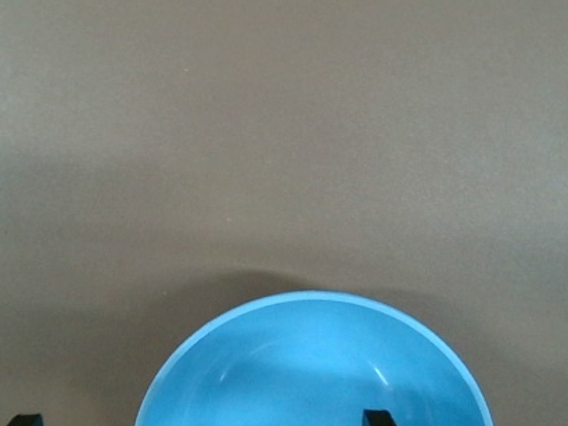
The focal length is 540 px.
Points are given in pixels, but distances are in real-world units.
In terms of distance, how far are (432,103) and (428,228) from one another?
55 millimetres

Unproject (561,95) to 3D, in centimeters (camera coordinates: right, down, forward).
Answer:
(12.1, -5.2, 24.6)

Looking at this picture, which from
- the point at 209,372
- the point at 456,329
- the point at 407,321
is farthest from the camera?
the point at 456,329

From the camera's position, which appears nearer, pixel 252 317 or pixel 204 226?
pixel 252 317

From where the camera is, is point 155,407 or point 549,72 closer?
point 155,407

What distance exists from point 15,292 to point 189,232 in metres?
0.09

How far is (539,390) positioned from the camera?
25.3 centimetres

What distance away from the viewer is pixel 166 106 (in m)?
0.24

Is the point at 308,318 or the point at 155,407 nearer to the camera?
the point at 155,407

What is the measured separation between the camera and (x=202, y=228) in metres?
0.24

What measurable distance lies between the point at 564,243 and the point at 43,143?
238mm

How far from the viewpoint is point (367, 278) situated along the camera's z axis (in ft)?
0.81

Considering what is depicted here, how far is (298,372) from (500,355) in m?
0.09

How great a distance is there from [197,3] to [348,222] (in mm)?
118

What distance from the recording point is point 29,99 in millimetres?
233

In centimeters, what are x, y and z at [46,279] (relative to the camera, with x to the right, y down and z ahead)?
(-10.9, 3.1, 23.8)

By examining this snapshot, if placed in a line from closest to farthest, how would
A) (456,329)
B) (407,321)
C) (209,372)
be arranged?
(407,321)
(209,372)
(456,329)

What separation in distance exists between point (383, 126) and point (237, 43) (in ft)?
0.24

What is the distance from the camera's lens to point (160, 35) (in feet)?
0.77

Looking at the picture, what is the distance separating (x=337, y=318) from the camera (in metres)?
0.22

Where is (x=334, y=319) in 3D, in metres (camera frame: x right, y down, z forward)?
(0.021, 0.044, 0.224)

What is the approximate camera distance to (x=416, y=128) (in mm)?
243

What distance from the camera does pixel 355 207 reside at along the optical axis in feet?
0.80
